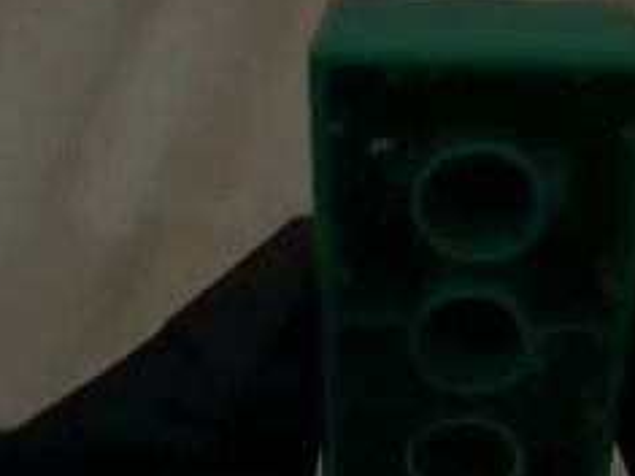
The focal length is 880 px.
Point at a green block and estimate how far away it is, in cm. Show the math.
Location: (485, 101)
Edge pixels: (319, 286), (633, 293)
Size in pixels = sqrt((633 - 319)^2 + (293 - 286)^2) = 314 px
Real size: about 2.9 cm
Distance from the camera = focal length * real size / size in pixels = 880 * 2.9 / 314 = 8.1 cm
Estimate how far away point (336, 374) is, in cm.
8.5
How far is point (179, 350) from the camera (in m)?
0.07
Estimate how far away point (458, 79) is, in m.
0.07
